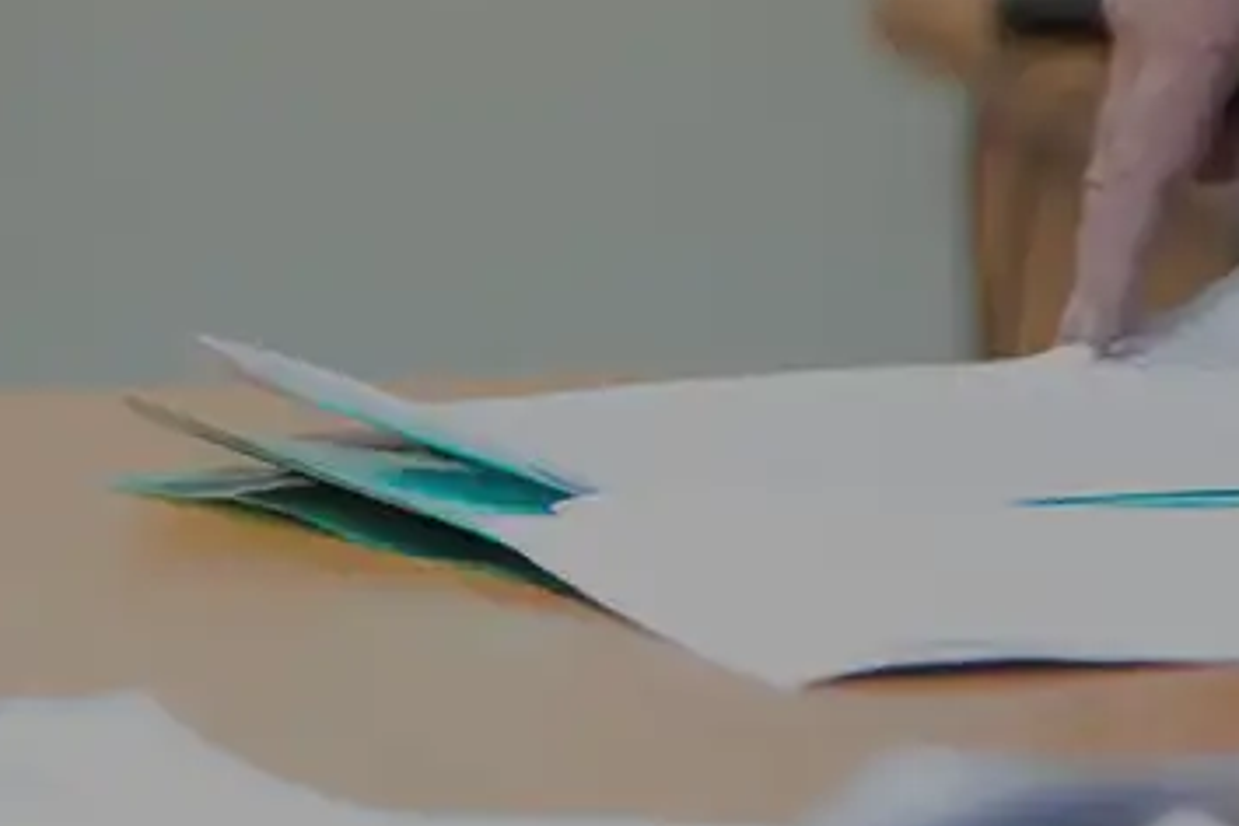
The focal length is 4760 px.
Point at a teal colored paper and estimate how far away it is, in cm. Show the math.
Pixel: (383, 474)
Edge pixels: (131, 404), (547, 512)
Apparent size = √((547 - 131)² + (512 - 404)²) = 430 px
True size ≈ 11.5 cm
Depth = focal length · true size / apparent size = 4760 · 11.5 / 430 = 127.3 cm
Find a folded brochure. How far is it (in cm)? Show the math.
Pixel: (358, 491)
Edge pixels: (131, 407), (561, 586)
Apparent size = √((561 - 131)² + (586 - 407)²) = 466 px
True size ≈ 12.5 cm
Depth = focal length · true size / apparent size = 4760 · 12.5 / 466 = 127.7 cm
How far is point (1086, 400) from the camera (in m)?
1.34
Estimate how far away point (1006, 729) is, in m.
1.08
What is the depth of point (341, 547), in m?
1.25
